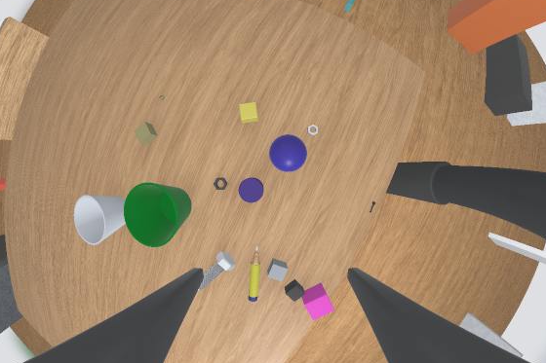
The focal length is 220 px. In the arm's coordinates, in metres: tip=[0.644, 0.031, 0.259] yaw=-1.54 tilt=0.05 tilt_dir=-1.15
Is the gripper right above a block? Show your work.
Block: at (277, 270)
Where the gripper would land: (269, 207)
Gap right in the picture ≈ 0.013 m
Gap up in the picture ≈ -0.100 m
Picture right, in the arm's axes = (cos(yaw), sin(yaw)) = (cos(-1.54), sin(-1.54)) = (0.031, -1.000)
Picture up, in the arm's axes = (-sin(yaw), cos(yaw)) = (1.000, 0.031)
Move = gap right × picture right + gap up × picture up = 0.013 × (0.031, -1.000) + (-0.100) × (1.000, 0.031) = (-0.100, -0.016) m
New position = tip + move = (0.644, 0.031) + (-0.100, -0.016) = (0.544, 0.015) m
Distance to move = √((-0.100)² + (-0.016)²) = 0.101 m
Lined up (within 0.02 m)? 0.101 ≥ 0.02, so no
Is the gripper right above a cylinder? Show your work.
Cylinder: at (251, 190)
Where the gripper would land: (269, 207)
Gap right in the picture ≈ -0.027 m
Gap up in the picture ≈ 0.031 m
Picture right, in the arm's axes = (cos(yaw), sin(yaw)) = (cos(-1.54), sin(-1.54)) = (0.031, -1.000)
Picture up, in the arm's axes = (-sin(yaw), cos(yaw)) = (1.000, 0.031)
Move = gap right × picture right + gap up × picture up = -0.027 × (0.031, -1.000) + 0.031 × (1.000, 0.031) = (0.030, 0.028) m
New position = tip + move = (0.644, 0.031) + (0.030, 0.028) = (0.674, 0.059) m
Distance to move = √(0.030² + 0.028²) = 0.041 m
Lined up (within 0.02 m)? 0.041 ≥ 0.02, so no
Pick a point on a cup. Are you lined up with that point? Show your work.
Cup: at (155, 212)
Where the gripper would land: (269, 207)
Gap right in the picture ≈ -0.192 m
Gap up in the picture ≈ -0.004 m
Picture right, in the arm's axes = (cos(yaw), sin(yaw)) = (cos(-1.54), sin(-1.54)) = (0.031, -1.000)
Picture up, in the arm's axes = (-sin(yaw), cos(yaw)) = (1.000, 0.031)
Move = gap right × picture right + gap up × picture up = -0.192 × (0.031, -1.000) + (-0.004) × (1.000, 0.031) = (-0.010, 0.192) m
New position = tip + move = (0.644, 0.031) + (-0.010, 0.192) = (0.634, 0.223) m
Distance to move = √((-0.010)² + 0.192²) = 0.192 m
Lined up (within 0.02 m)? 0.192 ≥ 0.02, so no
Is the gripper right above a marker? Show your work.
Marker: at (254, 276)
Where the gripper would land: (269, 207)
Gap right in the picture ≈ -0.026 m
Gap up in the picture ≈ -0.117 m
Picture right, in the arm's axes = (cos(yaw), sin(yaw)) = (cos(-1.54), sin(-1.54)) = (0.031, -1.000)
Picture up, in the arm's axes = (-sin(yaw), cos(yaw)) = (1.000, 0.031)
Move = gap right × picture right + gap up × picture up = -0.026 × (0.031, -1.000) + (-0.117) × (1.000, 0.031) = (-0.118, 0.022) m
New position = tip + move = (0.644, 0.031) + (-0.118, 0.022) = (0.526, 0.053) m
Distance to move = √((-0.118)² + 0.022²) = 0.120 m
Lined up (within 0.02 m)? 0.120 ≥ 0.02, so no
